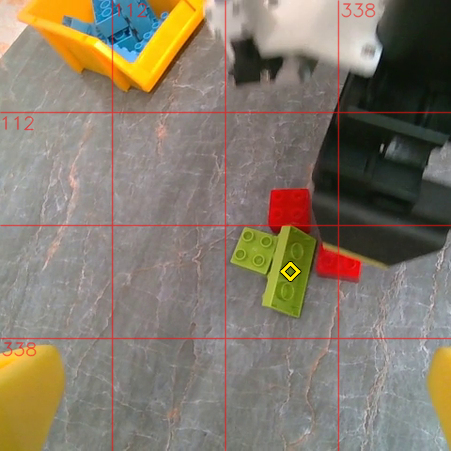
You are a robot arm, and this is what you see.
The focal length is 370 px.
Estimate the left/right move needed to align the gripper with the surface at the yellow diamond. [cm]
3.5 cm to the right

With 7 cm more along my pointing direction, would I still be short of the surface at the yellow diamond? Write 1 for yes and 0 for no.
1

